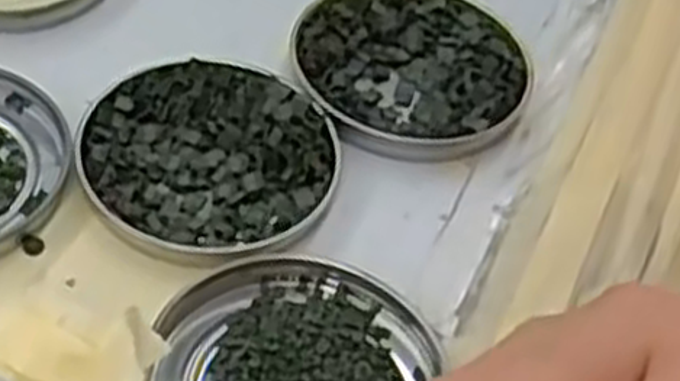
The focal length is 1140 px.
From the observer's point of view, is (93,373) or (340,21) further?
(340,21)

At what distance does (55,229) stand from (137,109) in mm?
50

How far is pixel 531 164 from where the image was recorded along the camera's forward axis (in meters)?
0.374

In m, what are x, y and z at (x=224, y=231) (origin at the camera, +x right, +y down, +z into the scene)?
(-0.034, 0.012, 0.335)

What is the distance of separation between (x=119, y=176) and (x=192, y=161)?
0.079 ft

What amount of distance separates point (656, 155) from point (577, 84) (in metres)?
0.043

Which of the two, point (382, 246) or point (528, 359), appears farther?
point (382, 246)

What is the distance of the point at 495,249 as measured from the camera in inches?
13.71

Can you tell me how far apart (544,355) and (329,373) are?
130 mm

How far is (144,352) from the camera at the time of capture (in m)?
0.272

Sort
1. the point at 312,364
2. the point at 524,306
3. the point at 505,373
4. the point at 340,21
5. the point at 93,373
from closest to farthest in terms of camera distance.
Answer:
the point at 505,373 → the point at 93,373 → the point at 312,364 → the point at 524,306 → the point at 340,21

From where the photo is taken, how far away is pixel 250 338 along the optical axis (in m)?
0.309

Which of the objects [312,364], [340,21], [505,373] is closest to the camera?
[505,373]

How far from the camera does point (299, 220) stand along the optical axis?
33.7cm

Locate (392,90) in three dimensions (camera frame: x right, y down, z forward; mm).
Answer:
(17, -34, 387)

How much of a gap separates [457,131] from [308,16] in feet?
0.220

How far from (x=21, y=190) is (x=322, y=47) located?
0.112 meters

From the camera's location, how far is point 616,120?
1.249ft

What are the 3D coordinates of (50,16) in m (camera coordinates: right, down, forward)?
(-0.100, -0.060, 0.388)

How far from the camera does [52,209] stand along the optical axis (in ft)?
1.098

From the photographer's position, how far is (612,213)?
35.9cm

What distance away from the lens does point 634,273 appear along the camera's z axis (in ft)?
1.158

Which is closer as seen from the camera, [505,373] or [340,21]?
[505,373]
